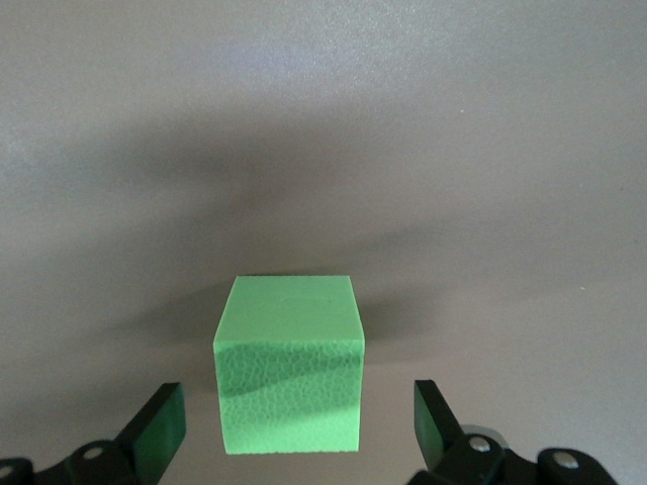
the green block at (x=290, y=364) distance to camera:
15.9 cm
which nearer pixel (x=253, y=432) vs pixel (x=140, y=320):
Pixel (x=253, y=432)
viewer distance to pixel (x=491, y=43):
17.2 cm
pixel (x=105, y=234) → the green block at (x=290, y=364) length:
11.3 cm
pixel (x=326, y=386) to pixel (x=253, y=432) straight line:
4.0 cm
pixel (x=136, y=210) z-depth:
18.8 cm
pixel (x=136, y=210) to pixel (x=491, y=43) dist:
18.1 cm
